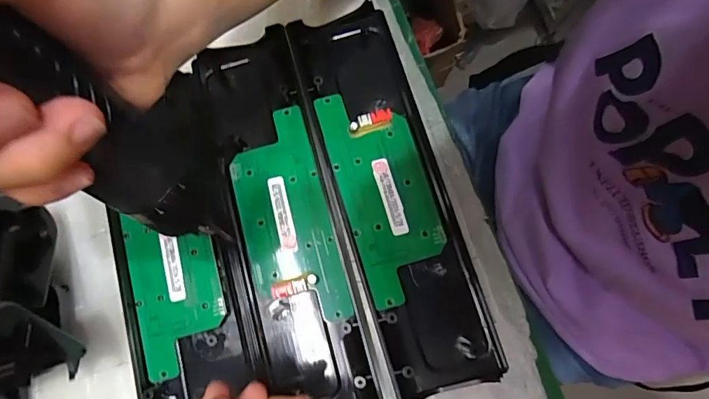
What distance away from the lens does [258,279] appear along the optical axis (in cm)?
27.1

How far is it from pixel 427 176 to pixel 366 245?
59 millimetres

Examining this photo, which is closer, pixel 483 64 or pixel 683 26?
pixel 683 26

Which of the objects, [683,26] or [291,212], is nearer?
[683,26]

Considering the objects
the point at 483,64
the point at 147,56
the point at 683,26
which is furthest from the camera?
the point at 483,64

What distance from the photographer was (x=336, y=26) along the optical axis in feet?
1.03

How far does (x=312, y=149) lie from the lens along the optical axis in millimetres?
286

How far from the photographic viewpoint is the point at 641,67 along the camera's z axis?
9.37 inches

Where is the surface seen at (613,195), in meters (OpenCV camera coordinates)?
(0.161, -0.002, 0.289)

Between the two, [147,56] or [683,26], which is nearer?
[147,56]

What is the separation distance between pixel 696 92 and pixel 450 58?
84.1cm

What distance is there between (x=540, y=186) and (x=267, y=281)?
238 mm

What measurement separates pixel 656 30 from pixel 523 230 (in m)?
0.22

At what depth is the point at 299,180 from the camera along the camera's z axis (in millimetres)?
285

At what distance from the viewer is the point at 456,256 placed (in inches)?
11.21

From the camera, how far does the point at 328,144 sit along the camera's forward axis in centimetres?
28.6

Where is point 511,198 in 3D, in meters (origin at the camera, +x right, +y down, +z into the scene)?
(0.147, 0.000, 0.432)

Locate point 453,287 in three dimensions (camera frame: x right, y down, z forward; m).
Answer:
(0.062, 0.055, 0.282)

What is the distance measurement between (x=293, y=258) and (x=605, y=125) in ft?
0.65

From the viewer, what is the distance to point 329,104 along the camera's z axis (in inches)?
11.50

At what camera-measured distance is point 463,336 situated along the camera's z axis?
0.27 m

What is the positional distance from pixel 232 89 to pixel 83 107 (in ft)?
0.64

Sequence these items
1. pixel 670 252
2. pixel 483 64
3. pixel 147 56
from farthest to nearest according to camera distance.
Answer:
pixel 483 64 > pixel 670 252 > pixel 147 56
